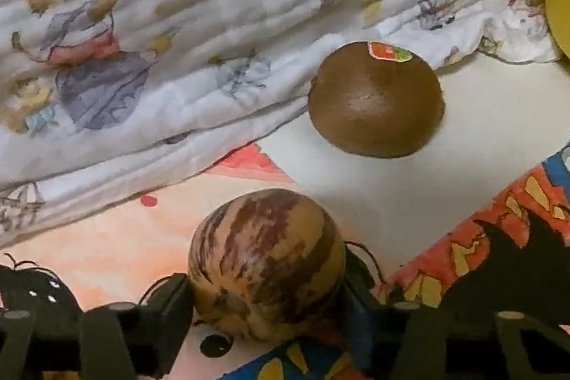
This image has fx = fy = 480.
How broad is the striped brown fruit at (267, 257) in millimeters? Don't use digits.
Forty-six millimetres.
